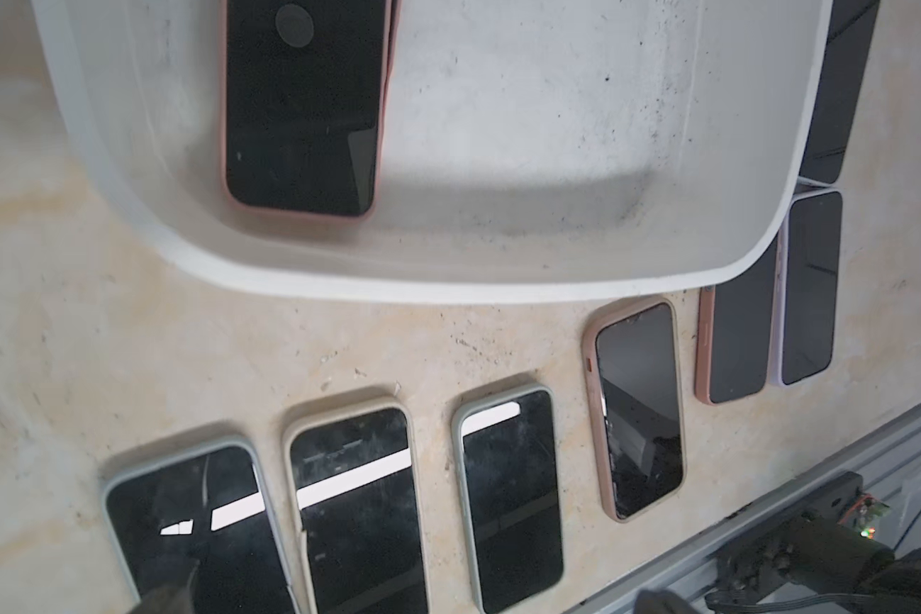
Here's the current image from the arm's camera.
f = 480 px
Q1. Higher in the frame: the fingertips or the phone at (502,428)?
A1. The phone at (502,428).

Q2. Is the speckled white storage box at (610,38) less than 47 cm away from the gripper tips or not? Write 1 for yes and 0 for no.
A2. 1

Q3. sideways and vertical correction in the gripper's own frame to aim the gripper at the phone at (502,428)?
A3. Right by 6.8 cm and down by 10.2 cm.

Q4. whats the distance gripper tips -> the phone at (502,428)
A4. 21.9 cm.

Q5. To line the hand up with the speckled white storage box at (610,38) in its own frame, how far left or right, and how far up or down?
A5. Right by 13.1 cm and up by 10.5 cm.

